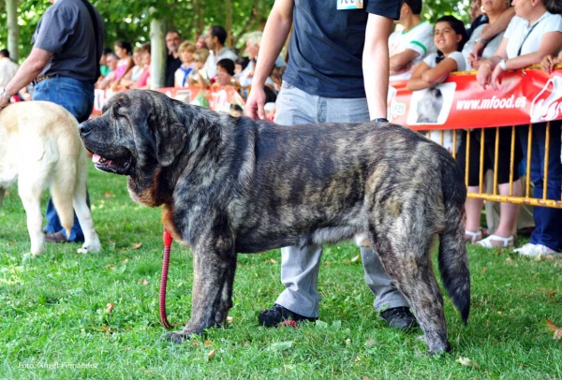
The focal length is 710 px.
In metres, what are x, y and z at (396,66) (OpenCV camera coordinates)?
(1.39, -1.48, 8.50)

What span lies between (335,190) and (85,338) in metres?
1.75

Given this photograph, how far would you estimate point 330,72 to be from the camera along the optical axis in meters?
4.61

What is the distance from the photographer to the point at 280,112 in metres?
4.81

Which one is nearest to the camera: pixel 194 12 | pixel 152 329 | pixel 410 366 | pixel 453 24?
pixel 410 366

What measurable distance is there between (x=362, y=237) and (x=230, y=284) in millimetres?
913

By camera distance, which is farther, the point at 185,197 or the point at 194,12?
the point at 194,12

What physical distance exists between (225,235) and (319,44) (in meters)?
1.46

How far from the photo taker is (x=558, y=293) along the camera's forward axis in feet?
17.8

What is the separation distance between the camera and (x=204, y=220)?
4.00 m

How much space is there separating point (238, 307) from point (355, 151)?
164 centimetres

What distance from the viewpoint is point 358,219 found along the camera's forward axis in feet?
12.9

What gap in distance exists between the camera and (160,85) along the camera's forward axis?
46.1ft

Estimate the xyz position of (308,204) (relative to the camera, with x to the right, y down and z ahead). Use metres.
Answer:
(0.16, 0.08, 3.99)

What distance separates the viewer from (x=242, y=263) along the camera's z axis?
6.54 m

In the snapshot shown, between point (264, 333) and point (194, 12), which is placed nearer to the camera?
point (264, 333)

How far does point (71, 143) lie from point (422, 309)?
4049 millimetres

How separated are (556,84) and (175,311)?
166 inches

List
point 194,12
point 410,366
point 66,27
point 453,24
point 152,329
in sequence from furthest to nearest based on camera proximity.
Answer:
point 194,12 > point 453,24 > point 66,27 > point 152,329 > point 410,366

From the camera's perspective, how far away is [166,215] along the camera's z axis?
4121mm

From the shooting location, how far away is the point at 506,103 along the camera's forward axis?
23.6 feet

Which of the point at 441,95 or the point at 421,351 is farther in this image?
the point at 441,95

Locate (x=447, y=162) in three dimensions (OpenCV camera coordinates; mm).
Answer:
(910, -151, 3859)
